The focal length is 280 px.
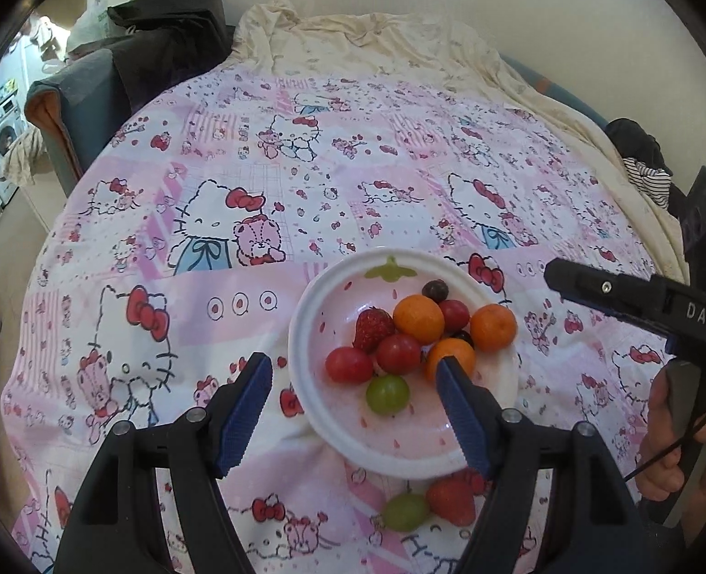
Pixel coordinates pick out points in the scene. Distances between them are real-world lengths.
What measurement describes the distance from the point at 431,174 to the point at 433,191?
48mm

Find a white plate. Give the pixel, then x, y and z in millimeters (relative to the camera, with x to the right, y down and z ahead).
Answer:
(301, 358), at (-36, 50, 191)

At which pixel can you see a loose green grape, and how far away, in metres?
(405, 511), 0.140 metres

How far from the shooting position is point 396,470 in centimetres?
15.4

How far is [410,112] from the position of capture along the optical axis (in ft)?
1.52

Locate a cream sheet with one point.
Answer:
(374, 44)

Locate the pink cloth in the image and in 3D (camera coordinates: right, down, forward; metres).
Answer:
(215,185), at (-0.154, -0.113, 0.271)

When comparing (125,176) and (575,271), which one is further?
(125,176)

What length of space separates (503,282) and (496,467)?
0.26 meters

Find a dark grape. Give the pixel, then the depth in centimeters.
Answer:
[434, 290], 25.3 centimeters

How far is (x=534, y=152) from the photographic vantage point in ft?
1.68

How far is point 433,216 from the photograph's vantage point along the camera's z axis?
0.30 metres

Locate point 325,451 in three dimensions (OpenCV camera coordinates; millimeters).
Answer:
(-18, 112, 167)

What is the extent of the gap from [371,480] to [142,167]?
1.257 ft

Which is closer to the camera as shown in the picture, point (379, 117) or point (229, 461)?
point (229, 461)

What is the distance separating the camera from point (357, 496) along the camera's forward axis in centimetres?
15.7

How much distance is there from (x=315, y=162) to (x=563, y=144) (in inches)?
31.19

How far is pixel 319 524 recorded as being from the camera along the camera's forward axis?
137mm

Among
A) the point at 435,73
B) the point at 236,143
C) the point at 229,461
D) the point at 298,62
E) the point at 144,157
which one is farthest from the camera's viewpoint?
the point at 435,73

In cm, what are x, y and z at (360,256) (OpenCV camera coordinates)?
(0.7, -2.7, 24.6)

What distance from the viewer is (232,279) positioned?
215 mm

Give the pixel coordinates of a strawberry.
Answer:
[373, 327]

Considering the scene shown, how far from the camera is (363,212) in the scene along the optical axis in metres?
0.29
